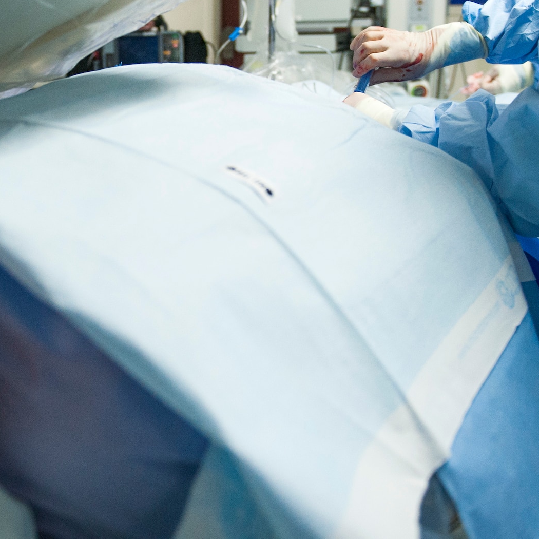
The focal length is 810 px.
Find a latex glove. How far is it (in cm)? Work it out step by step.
Position in the image: (414, 51)
Edges: (354, 58), (484, 42)
Apparent size = sqrt((484 - 354)**2 + (58 - 42)**2) = 131 px
Actual size ~ 24.3 cm
Depth = focal length * actual size / apparent size = 810 * 24.3 / 131 = 150.3 cm
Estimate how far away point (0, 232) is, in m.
0.764
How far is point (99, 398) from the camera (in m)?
0.748
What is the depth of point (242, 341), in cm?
76.4
